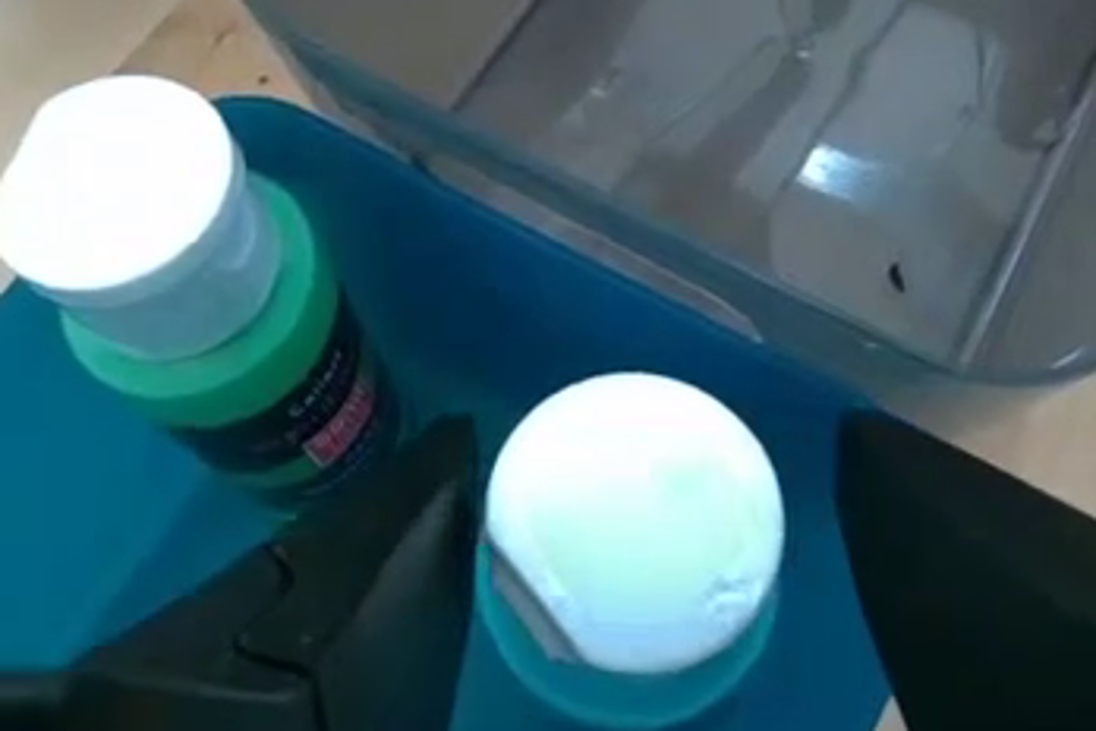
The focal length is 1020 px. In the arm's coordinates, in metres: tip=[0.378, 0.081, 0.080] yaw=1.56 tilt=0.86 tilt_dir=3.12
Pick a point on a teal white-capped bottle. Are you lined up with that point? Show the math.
Teal white-capped bottle: pixel (625, 537)
Going straight down, the gripper lands at: (650, 443)
Gap right in the image ≈ -0.004 m
Gap up in the image ≈ -0.014 m
Image right, in the arm's axes = (cos(yaw), sin(yaw)) = (cos(1.56), sin(1.56)) = (0.011, 1.000)
Image up, in the arm's axes = (-sin(yaw), cos(yaw)) = (-1.000, 0.011)
Move = gap right * image right + gap up * image up = -0.004 * (0.011, 1.000) + (-0.014) * (-1.000, 0.011) = (0.014, -0.004) m
Goal = tip + move = (0.378, 0.081) + (0.014, -0.004) = (0.392, 0.077) m
Distance to move = sqrt(0.014^2 + (-0.004)^2) = 0.015 m
Lined up (within 0.02 m)? 0.015 < 0.02, so yes
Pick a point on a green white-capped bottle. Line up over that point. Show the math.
Green white-capped bottle: pixel (159, 272)
Going straight down, the gripper lands at: (650, 443)
Gap right in the image ≈ -0.051 m
Gap up in the image ≈ 0.014 m
Image right, in the arm's axes = (cos(yaw), sin(yaw)) = (cos(1.56), sin(1.56)) = (0.011, 1.000)
Image up, in the arm's axes = (-sin(yaw), cos(yaw)) = (-1.000, 0.011)
Move = gap right * image right + gap up * image up = -0.051 * (0.011, 1.000) + 0.014 * (-1.000, 0.011) = (-0.015, -0.051) m
Goal = tip + move = (0.378, 0.081) + (-0.015, -0.051) = (0.363, 0.030) m
Distance to move = sqrt((-0.015)^2 + (-0.051)^2) = 0.053 m
Lined up before moving (within 0.02 m)? 0.053 >= 0.02, so no
